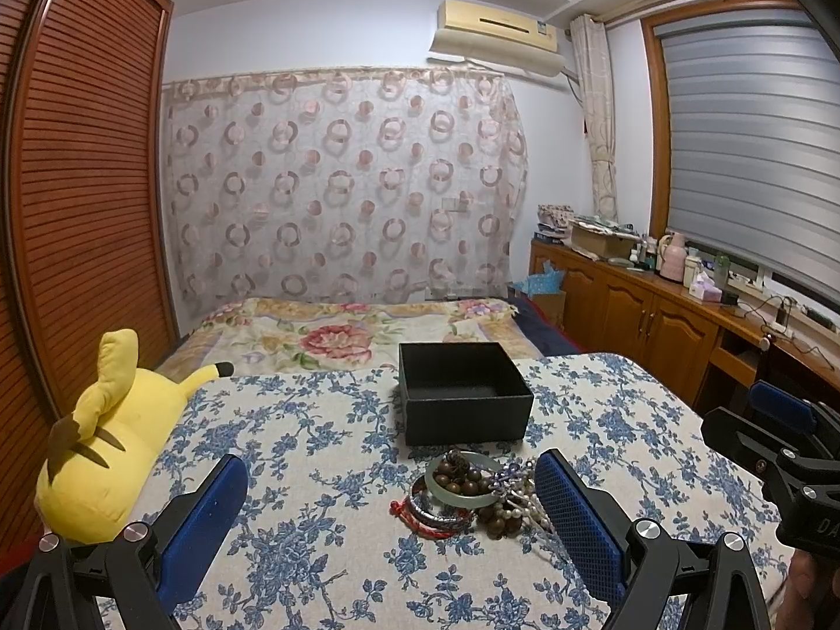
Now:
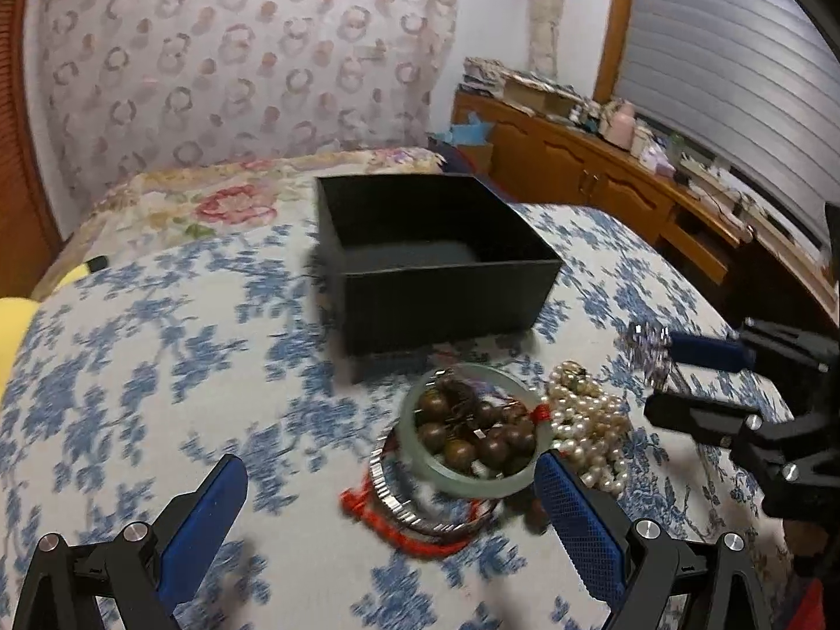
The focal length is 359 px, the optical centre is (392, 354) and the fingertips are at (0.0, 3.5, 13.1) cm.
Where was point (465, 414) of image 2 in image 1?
[462, 473]
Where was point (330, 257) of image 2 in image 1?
[402, 392]
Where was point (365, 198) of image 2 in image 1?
[427, 357]
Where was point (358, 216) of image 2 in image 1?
[423, 368]
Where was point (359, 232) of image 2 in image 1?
[424, 379]
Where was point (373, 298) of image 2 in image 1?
[418, 413]
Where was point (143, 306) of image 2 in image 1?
[286, 404]
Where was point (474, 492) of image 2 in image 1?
[459, 503]
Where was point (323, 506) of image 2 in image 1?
[381, 508]
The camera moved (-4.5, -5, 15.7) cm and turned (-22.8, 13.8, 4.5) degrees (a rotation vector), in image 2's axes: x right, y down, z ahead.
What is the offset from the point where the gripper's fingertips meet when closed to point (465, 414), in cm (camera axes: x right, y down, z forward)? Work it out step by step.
Same point in image 1: (462, 473)
Lens distortion: too large to triangulate
Estimated depth ≈ 15.2 cm
Right of the camera = (x − centre x) × depth ÷ focal length = (465 − 392) × 15.2 ÷ 359 = 3.1 cm
Down from the camera = (y − centre y) × depth ÷ focal length = (414 − 354) × 15.2 ÷ 359 = 2.5 cm
From the fingertips = (right, down, depth) − fingertips = (3.1, 2.5, 15.2) − (0.0, 3.5, 13.1) = (3.1, -1.0, 2.1) cm
Between the fingers? no
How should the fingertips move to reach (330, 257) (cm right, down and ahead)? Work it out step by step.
Same point in image 1: (402, 392)
Lens distortion: too large to triangulate
Estimated depth ≈ 19.7 cm
Right of the camera ≈ -3.5 cm
Down from the camera ≈ -5.5 cm
From the fingertips = (right, down, depth) − fingertips = (-3.5, -5.5, 19.7) − (0.0, 3.5, 13.1) = (-3.5, -9.0, 6.6) cm
Between the fingers? no
